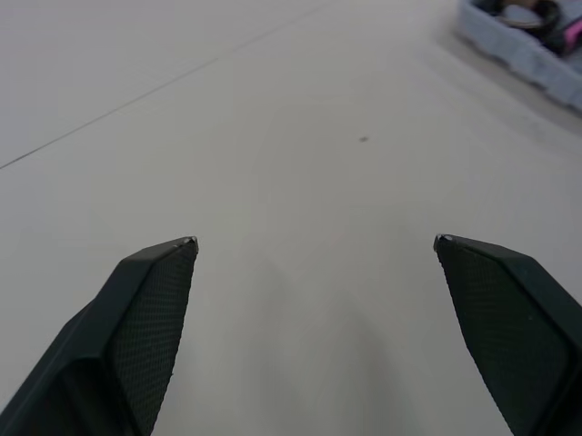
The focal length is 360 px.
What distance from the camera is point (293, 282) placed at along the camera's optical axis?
0.153 metres

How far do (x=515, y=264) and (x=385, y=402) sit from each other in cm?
6.9

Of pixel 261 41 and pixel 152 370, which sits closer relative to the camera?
pixel 152 370

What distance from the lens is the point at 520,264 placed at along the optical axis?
2.80 inches

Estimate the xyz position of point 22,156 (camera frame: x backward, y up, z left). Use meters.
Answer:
(-0.228, 0.039, 0.170)

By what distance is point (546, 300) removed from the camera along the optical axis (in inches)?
2.46

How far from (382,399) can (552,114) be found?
18.0 cm

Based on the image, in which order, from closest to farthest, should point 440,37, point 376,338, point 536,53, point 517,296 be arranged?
point 517,296 < point 376,338 < point 536,53 < point 440,37

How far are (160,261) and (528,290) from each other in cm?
7.1

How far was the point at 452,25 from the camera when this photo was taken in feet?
0.828

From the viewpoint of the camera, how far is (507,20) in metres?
0.221

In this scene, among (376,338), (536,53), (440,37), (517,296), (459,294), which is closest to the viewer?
(517,296)

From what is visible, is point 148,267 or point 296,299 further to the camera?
point 296,299

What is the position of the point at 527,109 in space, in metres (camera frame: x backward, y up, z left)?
(-0.200, 0.061, -0.133)

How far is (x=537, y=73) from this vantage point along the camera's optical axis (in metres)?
0.204

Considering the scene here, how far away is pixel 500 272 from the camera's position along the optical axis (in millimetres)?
72

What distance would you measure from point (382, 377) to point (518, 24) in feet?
0.738

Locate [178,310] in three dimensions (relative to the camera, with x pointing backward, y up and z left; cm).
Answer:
(-8.7, -2.2, 2.7)

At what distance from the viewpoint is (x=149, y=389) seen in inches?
2.71

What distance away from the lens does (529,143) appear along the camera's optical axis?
187mm

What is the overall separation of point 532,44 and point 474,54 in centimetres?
3.6

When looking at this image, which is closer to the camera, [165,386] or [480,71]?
[165,386]

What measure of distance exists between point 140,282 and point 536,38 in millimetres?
259
